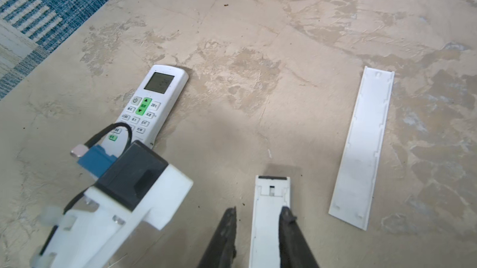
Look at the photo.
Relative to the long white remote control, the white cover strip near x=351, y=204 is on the right in the image.
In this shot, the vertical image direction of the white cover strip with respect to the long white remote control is down.
